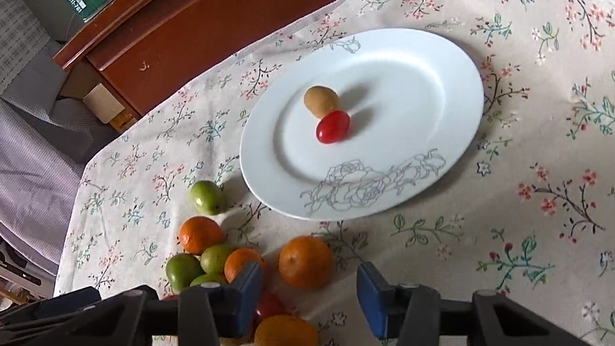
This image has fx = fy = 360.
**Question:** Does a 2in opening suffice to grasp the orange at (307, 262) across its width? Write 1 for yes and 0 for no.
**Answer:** 1

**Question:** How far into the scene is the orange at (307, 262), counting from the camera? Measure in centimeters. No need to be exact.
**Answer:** 20

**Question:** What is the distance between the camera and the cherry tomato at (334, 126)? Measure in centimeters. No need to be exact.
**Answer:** 27

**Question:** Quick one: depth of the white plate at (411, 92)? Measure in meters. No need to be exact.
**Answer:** 0.27

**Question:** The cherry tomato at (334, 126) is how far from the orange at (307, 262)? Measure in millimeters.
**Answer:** 110

